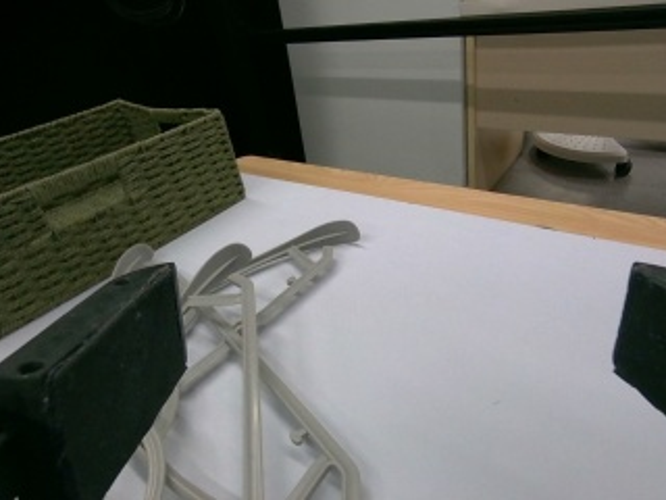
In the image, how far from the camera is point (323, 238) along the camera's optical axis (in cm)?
47.4

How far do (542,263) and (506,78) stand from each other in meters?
1.180

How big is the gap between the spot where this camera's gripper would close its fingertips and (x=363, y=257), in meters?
0.344

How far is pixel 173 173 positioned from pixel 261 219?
11.3cm

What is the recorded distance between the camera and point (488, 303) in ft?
1.202

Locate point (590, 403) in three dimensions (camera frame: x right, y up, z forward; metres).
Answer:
(0.160, -0.095, 0.272)

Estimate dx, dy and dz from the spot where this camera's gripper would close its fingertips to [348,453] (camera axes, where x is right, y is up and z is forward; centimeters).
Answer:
(-0.5, -11.9, 16.6)

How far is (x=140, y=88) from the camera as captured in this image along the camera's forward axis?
112.9cm

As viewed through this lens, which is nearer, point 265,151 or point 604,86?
point 604,86

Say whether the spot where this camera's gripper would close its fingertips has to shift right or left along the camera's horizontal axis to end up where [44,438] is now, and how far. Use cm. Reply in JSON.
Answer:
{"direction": "left", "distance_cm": 5.2}

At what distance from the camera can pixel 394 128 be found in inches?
66.27

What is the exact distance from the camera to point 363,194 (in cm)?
57.3

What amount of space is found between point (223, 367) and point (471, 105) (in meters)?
1.375

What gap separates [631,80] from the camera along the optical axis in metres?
1.185

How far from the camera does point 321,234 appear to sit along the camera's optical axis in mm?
474

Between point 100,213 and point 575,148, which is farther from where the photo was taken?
point 575,148

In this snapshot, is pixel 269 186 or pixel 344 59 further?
pixel 344 59

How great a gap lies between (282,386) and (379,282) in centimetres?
13.8

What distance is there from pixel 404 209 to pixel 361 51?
126.0 centimetres

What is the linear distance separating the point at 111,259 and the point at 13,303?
0.096m

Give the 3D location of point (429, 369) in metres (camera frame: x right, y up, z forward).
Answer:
(0.070, -0.086, 0.320)

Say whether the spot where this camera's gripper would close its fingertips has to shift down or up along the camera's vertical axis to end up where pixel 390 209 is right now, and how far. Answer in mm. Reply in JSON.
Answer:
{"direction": "up", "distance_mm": 54}

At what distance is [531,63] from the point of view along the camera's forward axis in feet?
4.304

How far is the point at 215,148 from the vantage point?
57.1 centimetres

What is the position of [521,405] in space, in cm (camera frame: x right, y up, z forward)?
(12.0, -9.9, 28.1)

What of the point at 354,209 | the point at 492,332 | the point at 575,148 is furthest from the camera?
the point at 575,148

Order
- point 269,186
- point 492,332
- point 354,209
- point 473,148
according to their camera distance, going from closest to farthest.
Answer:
point 492,332
point 354,209
point 269,186
point 473,148
